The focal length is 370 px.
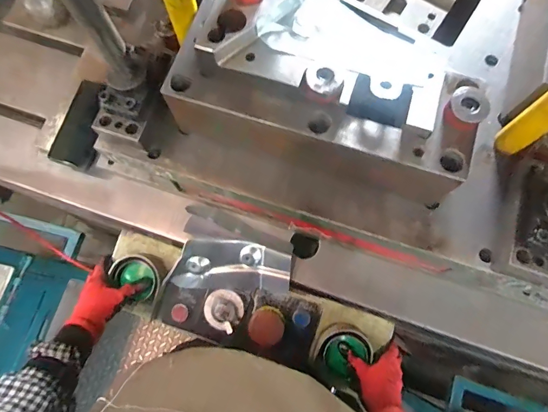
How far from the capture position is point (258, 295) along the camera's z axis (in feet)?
2.11

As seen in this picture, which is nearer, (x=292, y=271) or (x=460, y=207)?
(x=460, y=207)

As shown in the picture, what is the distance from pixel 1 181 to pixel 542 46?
90.5cm

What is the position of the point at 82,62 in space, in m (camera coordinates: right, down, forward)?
(-0.369, -0.276, 0.723)

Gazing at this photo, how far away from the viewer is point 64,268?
108.0 centimetres

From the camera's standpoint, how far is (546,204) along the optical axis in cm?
43.9

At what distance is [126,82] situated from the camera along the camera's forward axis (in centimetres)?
48.2

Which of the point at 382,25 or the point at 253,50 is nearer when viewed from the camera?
the point at 253,50

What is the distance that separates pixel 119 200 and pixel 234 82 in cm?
34.4

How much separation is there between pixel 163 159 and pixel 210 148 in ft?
0.27

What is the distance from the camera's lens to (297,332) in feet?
2.06

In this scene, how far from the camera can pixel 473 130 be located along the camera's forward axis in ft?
1.44

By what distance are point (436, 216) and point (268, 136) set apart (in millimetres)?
275

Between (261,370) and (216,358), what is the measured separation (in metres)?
0.05

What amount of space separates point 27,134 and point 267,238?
0.49 m

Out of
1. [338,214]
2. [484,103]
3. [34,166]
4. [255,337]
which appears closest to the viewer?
[484,103]

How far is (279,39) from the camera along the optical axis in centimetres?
44.7

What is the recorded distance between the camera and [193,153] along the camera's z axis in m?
0.54

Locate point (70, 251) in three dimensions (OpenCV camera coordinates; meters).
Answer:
(-0.594, 0.134, 1.095)

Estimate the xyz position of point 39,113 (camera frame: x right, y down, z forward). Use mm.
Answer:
(-454, -180, 726)

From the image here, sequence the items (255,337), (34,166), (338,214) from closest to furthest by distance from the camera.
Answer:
(338,214) < (255,337) < (34,166)

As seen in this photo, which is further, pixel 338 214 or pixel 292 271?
pixel 292 271

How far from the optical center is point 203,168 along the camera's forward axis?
535mm
